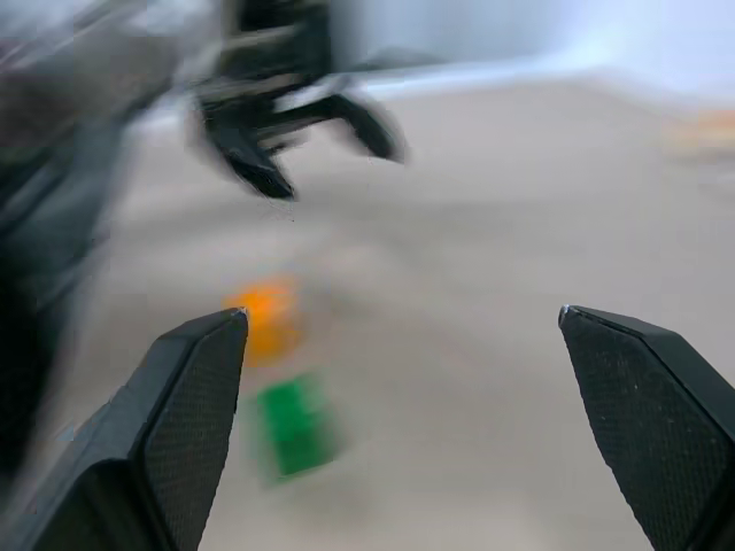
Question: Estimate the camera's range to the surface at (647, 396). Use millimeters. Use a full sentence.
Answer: Looking through the camera, the surface at (647, 396) is about 72 millimetres away.

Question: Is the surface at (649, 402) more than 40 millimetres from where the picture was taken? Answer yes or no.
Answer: Yes

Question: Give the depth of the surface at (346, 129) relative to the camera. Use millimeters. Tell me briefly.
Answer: The surface at (346, 129) sits 302 millimetres from the camera.

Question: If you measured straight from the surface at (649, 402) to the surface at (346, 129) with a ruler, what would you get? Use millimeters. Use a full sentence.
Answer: Taking depth into account, the surface at (649, 402) and the surface at (346, 129) are 264 millimetres apart.

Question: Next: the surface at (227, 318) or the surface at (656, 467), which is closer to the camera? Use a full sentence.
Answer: For the surface at (227, 318) versus the surface at (656, 467), closer to the camera is the surface at (656, 467).

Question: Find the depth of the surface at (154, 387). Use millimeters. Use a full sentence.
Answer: The estimated depth of the surface at (154, 387) from the camera is 66 millimetres.

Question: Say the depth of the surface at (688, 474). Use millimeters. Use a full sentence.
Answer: Along the camera's viewing axis, the surface at (688, 474) is 64 millimetres out.

